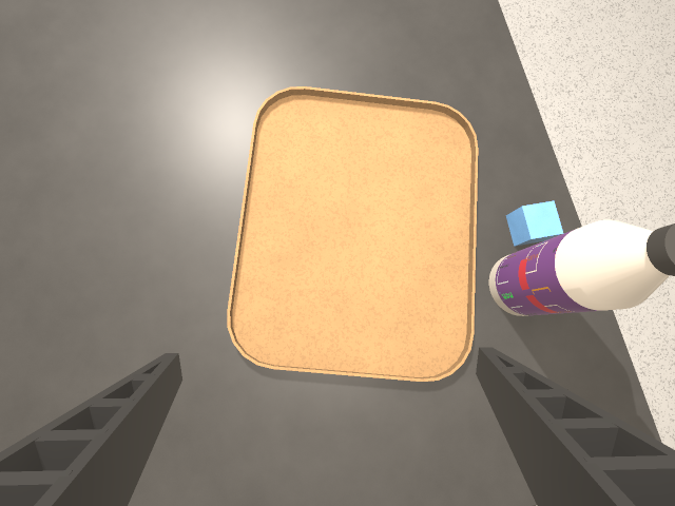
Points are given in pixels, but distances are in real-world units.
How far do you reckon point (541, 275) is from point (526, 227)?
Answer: 9.0 cm
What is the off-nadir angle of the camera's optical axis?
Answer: 11 deg
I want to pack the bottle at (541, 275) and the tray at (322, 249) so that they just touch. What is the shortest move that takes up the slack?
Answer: 2.0 cm
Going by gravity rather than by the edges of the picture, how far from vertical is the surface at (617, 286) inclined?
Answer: 26 deg
